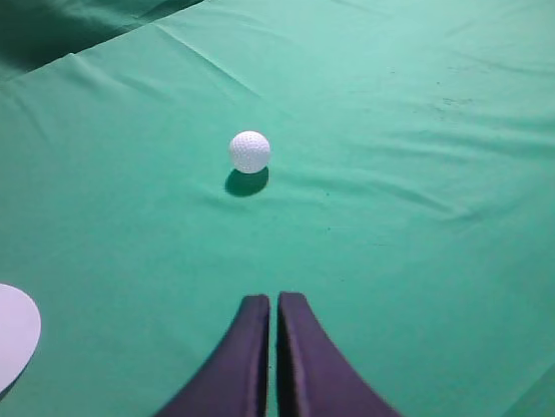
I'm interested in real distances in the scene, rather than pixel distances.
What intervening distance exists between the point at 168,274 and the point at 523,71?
42.5 centimetres

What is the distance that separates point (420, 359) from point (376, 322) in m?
0.037

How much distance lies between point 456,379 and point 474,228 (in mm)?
129

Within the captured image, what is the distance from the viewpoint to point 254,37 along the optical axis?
666mm

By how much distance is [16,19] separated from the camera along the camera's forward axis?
65.1 centimetres

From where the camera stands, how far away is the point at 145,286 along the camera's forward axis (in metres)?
0.392

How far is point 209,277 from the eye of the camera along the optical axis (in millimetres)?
391

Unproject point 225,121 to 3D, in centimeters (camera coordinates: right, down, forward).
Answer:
(-5.7, -9.5, 53.7)

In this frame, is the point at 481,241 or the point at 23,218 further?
the point at 23,218

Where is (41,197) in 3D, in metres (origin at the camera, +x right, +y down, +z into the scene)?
(-0.232, -0.010, 0.483)

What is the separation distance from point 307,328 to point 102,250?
0.362 metres

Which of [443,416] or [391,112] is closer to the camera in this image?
[443,416]

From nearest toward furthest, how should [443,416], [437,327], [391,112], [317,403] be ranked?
1. [317,403]
2. [443,416]
3. [437,327]
4. [391,112]

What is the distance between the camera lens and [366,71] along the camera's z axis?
573 mm

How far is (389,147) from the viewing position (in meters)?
0.473

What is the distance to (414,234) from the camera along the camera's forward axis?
0.397 meters

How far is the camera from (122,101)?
1.941ft

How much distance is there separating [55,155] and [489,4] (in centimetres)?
56.9

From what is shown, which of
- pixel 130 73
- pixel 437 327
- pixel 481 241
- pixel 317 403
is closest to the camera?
pixel 317 403

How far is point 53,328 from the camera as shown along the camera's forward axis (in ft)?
1.229

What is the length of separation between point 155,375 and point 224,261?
4.04 inches

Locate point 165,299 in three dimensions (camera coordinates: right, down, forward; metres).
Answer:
(-0.087, 0.070, 0.381)

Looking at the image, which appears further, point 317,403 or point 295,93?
point 295,93
